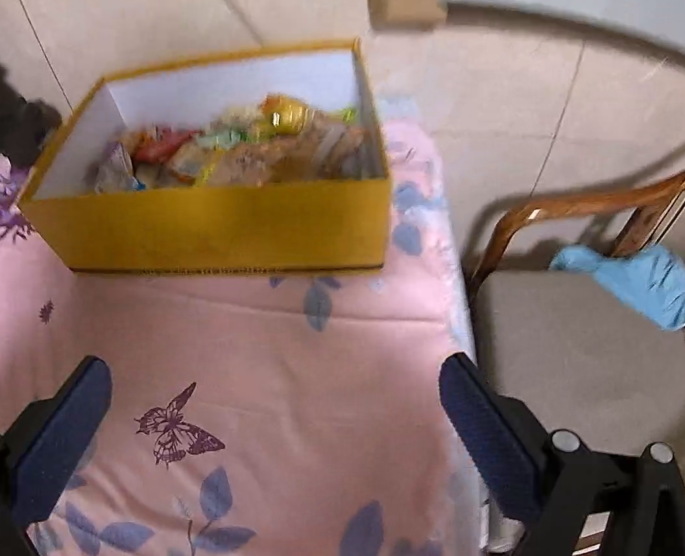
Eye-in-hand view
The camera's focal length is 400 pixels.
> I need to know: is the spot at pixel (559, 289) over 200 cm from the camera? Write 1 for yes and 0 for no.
0
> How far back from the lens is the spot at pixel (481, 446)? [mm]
97 mm.
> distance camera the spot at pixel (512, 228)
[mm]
601 mm.
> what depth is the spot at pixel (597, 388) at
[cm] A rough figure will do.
53 cm.
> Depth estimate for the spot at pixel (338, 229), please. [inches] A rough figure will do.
12 in.
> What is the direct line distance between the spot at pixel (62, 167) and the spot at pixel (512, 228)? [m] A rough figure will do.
0.62 m.
